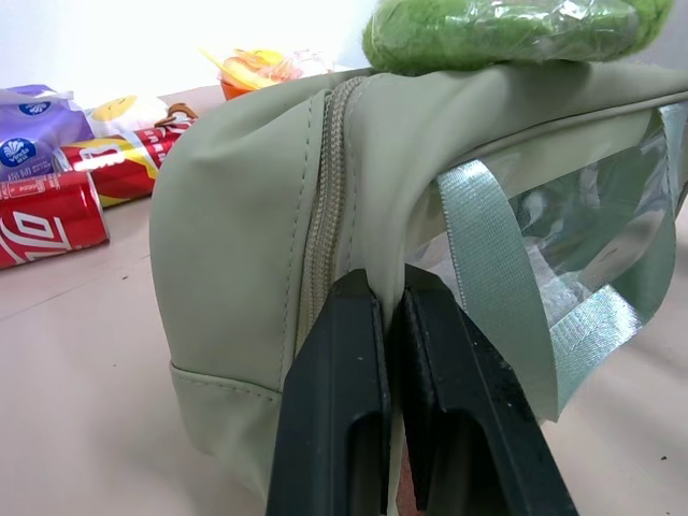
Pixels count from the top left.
1. Can you tell how far the spot at pixel column 501, row 41 is from the camera?
A. 10 cm
B. 7 cm
A.
2. What is the distance between the spot at pixel column 501, row 41 and the spot at pixel column 194, row 126, measured point to point?
A. 19 cm
B. 41 cm
C. 9 cm
D. 90 cm
C.
3. I need the actual distance from the spot at pixel column 62, row 196 to the spot at pixel column 87, row 237, not the on-screen one.
A. 11 cm
B. 6 cm
C. 3 cm
C.
4. The spot at pixel column 194, row 126 is less than 6 cm from camera, true?
A. No
B. Yes
A.
5. Measure how much further back the spot at pixel column 86, row 221 is relative to the spot at pixel column 600, row 157.
A. 5 cm
B. 25 cm
C. 9 cm
D. 15 cm
D.
6. Which sits in front relative to the camera, the spot at pixel column 486, row 175 or the spot at pixel column 87, row 237?
A. the spot at pixel column 486, row 175
B. the spot at pixel column 87, row 237
A.
7. Please verify whether the lens is less than 40 cm from the spot at pixel column 62, row 196.
A. No
B. Yes
B.
